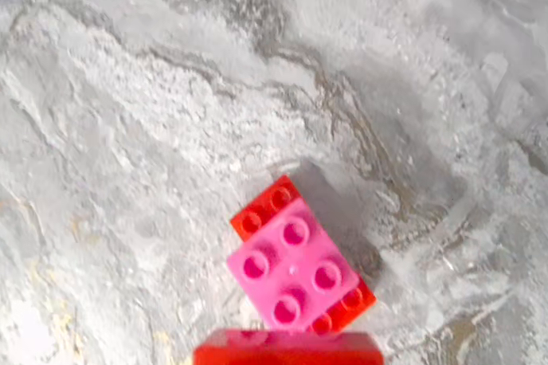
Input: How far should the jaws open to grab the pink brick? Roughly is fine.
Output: I'd estimate 4 cm.
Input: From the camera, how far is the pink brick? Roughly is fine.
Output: Roughly 21 cm from the viewpoint.
